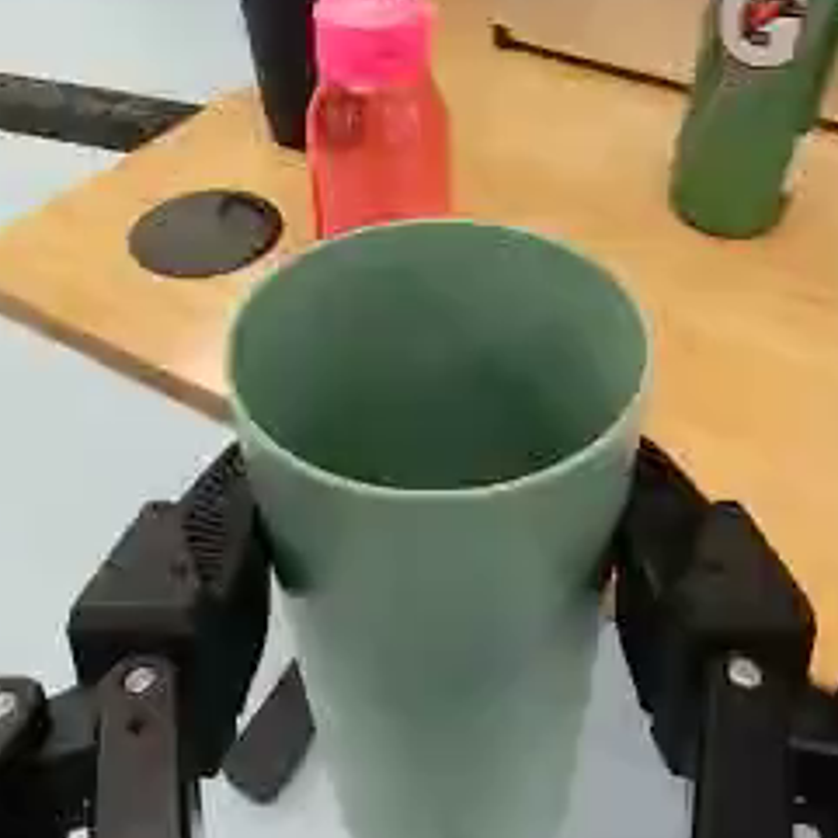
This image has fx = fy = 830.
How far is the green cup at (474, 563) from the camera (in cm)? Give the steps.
Physical size: about 6.2 cm
Opposite edges: (265, 523), (599, 587)
Apparent size = sqrt((599 - 265)^2 + (587 - 523)^2) = 340 px
Depth = focal length * physical size / apparent size = 830 * 6.2 / 340 = 15.1 cm
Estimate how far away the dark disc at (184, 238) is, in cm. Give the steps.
Physical size: about 8.7 cm
Opposite edges: (131, 249), (278, 219)
Apparent size = sqrt((278 - 131)^2 + (249 - 219)^2) = 150 px
Depth = focal length * physical size / apparent size = 830 * 8.7 / 150 = 48.1 cm
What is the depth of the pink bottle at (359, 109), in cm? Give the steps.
Physical size: about 5.9 cm
Opposite edges: (306, 113), (441, 103)
Apparent size = sqrt((441 - 306)^2 + (113 - 103)^2) = 135 px
Depth = focal length * physical size / apparent size = 830 * 5.9 / 135 = 36.3 cm
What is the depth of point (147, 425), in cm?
124.5
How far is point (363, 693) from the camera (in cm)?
16.0
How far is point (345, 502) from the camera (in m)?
0.128
